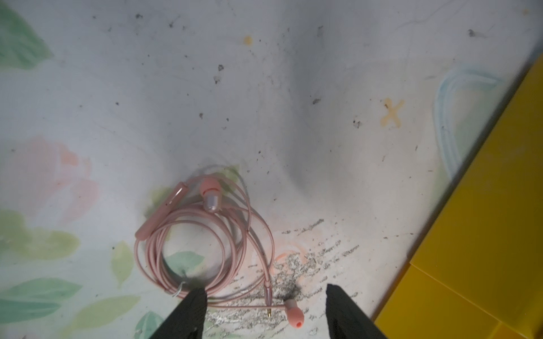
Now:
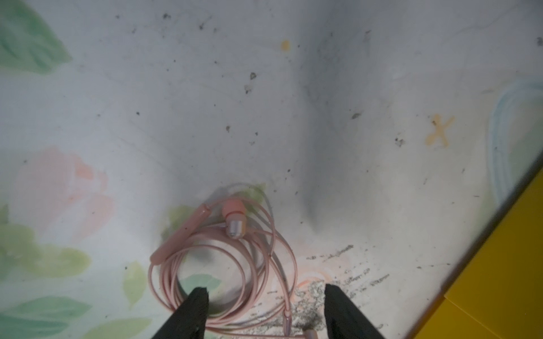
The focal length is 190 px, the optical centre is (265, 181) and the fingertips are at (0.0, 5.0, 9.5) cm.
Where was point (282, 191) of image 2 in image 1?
[255, 172]
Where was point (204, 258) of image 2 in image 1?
[187, 235]
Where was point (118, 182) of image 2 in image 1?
[102, 166]
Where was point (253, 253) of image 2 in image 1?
[232, 229]
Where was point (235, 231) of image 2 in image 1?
[211, 205]
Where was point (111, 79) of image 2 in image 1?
[90, 73]
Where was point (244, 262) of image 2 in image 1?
[224, 238]
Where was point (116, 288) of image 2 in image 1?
[105, 267]
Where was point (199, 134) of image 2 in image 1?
[175, 121]
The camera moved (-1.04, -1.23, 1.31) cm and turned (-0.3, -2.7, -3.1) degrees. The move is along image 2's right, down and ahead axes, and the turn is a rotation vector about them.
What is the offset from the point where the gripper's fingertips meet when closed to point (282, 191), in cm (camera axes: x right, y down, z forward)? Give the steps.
Match in image 1: (255, 172)
Lens distortion: small
Without the rotation = (255, 172) rotated by (0.3, 2.7, 3.1) degrees = (264, 171)
Parallax in y = 171 - 191 = -20 px
Pixels from centre = 171 - 181 = -10 px
Depth = (focal length * move down - pixels from centre * move ahead) / parallax = (190 * (-1.23) - (-10) * 1.31) / (-20) = (-233.7 - (-13.1)) / (-20) = -220.6 / (-20) = 11.0 cm
Right of the camera = (x - centre x) * depth / focal length = (282 - 265) * 11.0 / 190 = 1.0 cm
Down from the camera = (y - centre y) * depth / focal length = (191 - 181) * 11.0 / 190 = 0.6 cm
Offset = (right, down, depth) - fingertips = (1.0, 0.6, 11.0) - (0.0, 5.0, 9.5) = (1.0, -4.4, 1.5) cm
Is that point where the fingertips would close? no
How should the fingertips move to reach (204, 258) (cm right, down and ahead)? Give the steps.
Match in image 1: (187, 235)
Lens distortion: small
Without the rotation = (187, 235) rotated by (0.3, 2.7, 3.1) degrees = (195, 229)
Parallax in y = 229 - 258 = -29 px
Pixels from centre = 229 - 181 = 48 px
Depth = (focal length * move down - pixels from centre * move ahead) / parallax = (190 * (-1.23) - 48 * 1.31) / (-29) = (-233.7 - 62.88) / (-29) = -296.58 / (-29) = 10.2 cm
Right of the camera ~ -3.2 cm
Down from the camera ~ 3.8 cm
Offset = (right, down, depth) - fingertips = (-3.2, 3.8, 10.2) - (0.0, 5.0, 9.5) = (-3.2, -1.2, 0.7) cm
Is that point where the fingertips would close? maybe
